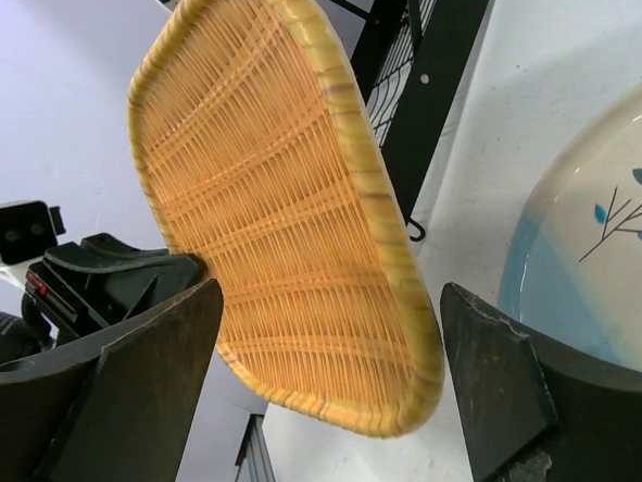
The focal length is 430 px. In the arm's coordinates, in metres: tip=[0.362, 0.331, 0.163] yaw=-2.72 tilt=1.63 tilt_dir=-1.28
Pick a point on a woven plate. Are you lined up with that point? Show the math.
Woven plate: pixel (259, 165)
Where the gripper would land if it went straight down: (390, 312)
Offset right in the image ≈ -0.007 m
Offset up in the image ≈ 0.068 m
Image right, in the arm's axes = (cos(yaw), sin(yaw)) = (cos(-2.72), sin(-2.72)) = (-0.912, -0.409)
Image up, in the arm's axes = (-sin(yaw), cos(yaw)) = (0.409, -0.912)
Move = offset right · image right + offset up · image up = -0.007 · (-0.912, -0.409) + 0.068 · (0.409, -0.912) = (0.034, -0.059) m
Target = tip + move = (0.362, 0.331) + (0.034, -0.059) = (0.396, 0.272) m
Length of the move = √(0.034² + (-0.059)²) = 0.068 m
Lined up (within 0.02 m)? 0.068 ≥ 0.02, so no
